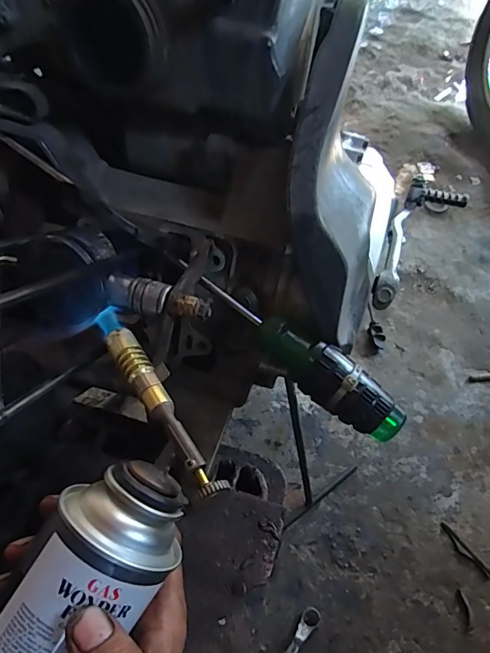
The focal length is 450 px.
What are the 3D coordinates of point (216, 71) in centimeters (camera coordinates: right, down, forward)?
(-1.6, -14.4, 29.8)

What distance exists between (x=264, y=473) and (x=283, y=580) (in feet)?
0.902

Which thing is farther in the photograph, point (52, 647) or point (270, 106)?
point (270, 106)

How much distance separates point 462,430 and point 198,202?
1.972ft

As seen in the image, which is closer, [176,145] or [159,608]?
[159,608]

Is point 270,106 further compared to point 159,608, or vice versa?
point 270,106

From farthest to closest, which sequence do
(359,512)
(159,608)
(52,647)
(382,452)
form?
(382,452) > (359,512) > (159,608) > (52,647)

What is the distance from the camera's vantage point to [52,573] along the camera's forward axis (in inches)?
7.03

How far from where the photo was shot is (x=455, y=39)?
5.455ft

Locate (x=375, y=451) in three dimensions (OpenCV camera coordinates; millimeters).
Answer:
(209, 205, 681)

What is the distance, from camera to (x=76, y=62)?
1.087 ft

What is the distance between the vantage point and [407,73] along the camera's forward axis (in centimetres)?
152.0

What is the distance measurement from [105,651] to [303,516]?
0.495m

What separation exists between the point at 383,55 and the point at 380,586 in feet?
5.077

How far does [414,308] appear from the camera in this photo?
2.972 ft

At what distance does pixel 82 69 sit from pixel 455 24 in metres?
1.814

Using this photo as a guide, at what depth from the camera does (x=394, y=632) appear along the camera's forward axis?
0.513 m

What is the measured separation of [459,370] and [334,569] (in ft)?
1.415

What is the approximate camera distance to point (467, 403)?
748 millimetres

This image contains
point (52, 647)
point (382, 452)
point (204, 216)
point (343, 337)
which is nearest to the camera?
point (52, 647)

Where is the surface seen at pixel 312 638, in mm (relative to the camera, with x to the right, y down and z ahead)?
(86, 395, 499)

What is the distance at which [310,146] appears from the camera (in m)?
0.277

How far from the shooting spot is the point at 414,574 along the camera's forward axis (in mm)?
560
